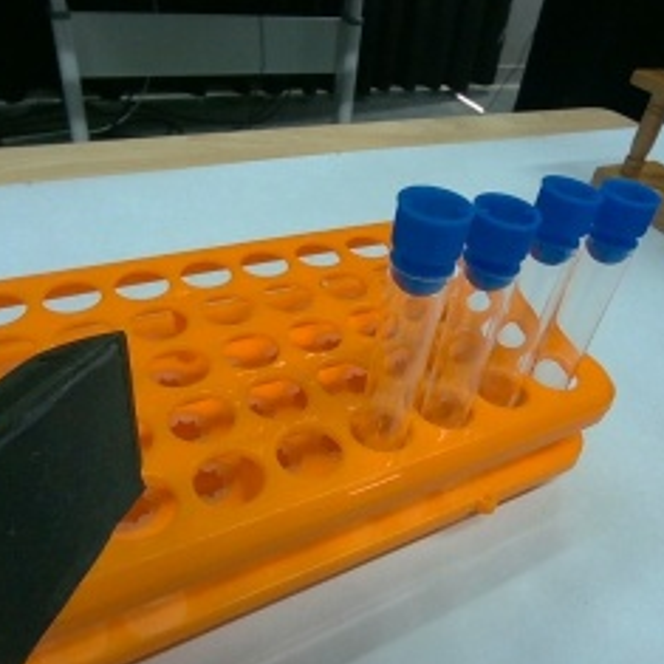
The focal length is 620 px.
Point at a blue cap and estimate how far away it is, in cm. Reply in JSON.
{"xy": [433, 213], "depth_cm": 13.0}
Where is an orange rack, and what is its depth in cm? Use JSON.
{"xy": [275, 504], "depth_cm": 15.2}
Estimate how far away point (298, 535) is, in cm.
15.8
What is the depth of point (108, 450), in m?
0.079
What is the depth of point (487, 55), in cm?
258.0
